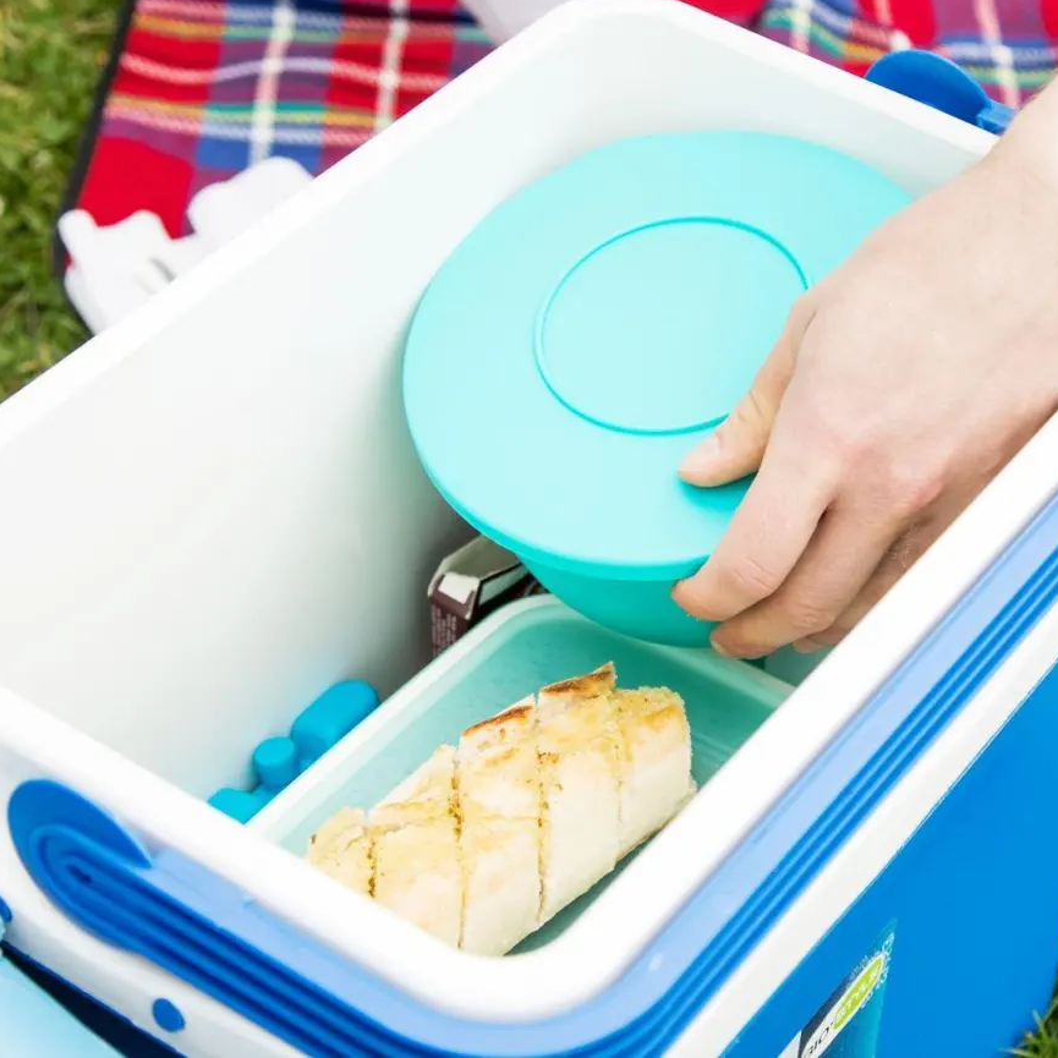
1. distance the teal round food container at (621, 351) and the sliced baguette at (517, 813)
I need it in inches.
8.5 in
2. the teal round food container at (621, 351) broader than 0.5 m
No
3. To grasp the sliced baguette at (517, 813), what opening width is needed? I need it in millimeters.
80 mm
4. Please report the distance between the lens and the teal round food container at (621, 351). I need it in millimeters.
1169 mm
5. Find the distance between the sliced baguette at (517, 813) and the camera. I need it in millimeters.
1072 mm
